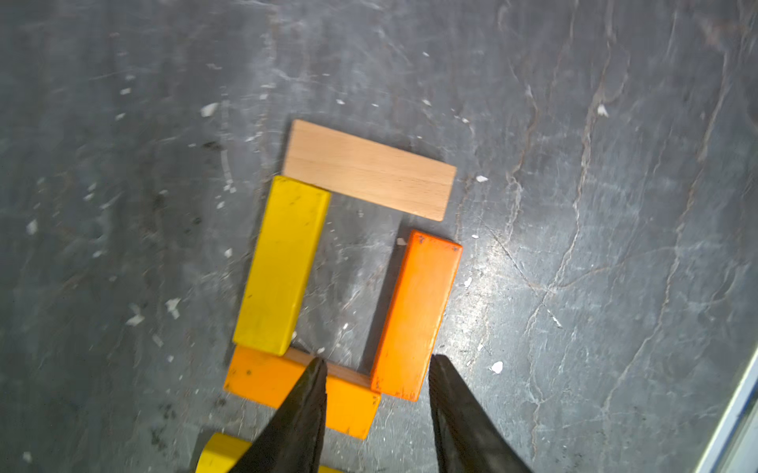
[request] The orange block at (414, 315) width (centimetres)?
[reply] ~3.0 cm
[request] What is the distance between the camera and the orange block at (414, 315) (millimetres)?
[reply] ~147 mm
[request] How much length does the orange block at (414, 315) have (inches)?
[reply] ~3.5 in
